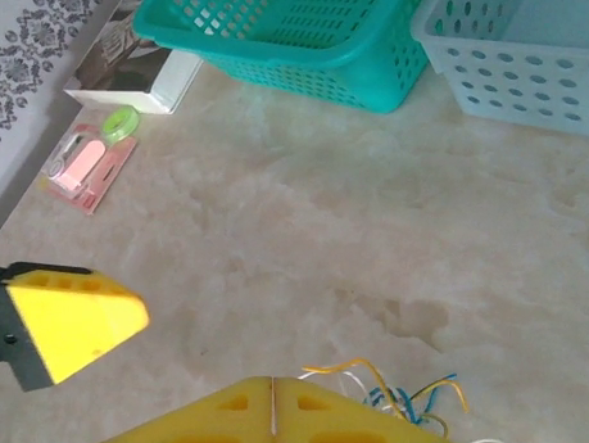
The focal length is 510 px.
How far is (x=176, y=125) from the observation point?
0.513 metres

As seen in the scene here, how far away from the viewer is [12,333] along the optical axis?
0.747ft

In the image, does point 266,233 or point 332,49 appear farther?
point 266,233

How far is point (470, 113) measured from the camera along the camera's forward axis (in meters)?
0.344

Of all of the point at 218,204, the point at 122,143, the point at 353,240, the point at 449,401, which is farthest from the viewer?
the point at 122,143

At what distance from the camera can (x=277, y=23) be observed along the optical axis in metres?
0.500

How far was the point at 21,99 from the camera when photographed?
2.086ft

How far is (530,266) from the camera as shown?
11.29 inches

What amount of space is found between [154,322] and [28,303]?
185 millimetres

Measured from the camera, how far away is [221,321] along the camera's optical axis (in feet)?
1.217

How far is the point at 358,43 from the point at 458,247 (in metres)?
0.135

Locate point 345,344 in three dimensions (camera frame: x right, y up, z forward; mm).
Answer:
(32, -76, 317)

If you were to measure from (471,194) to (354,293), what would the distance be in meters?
0.096

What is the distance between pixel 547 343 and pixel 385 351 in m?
0.086

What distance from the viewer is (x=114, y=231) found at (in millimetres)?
481

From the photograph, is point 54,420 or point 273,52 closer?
point 273,52

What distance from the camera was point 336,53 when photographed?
28.4 cm

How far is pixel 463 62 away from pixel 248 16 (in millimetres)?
272

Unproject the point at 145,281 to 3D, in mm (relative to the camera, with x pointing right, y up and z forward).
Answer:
(-128, -52, 429)

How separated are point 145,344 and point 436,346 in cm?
22.7

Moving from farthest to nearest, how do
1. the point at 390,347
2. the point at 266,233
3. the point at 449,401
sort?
1. the point at 266,233
2. the point at 390,347
3. the point at 449,401

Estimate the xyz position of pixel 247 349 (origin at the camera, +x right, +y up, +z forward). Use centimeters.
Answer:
(-3.3, -8.9, 34.9)

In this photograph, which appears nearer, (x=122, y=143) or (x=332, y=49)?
(x=332, y=49)
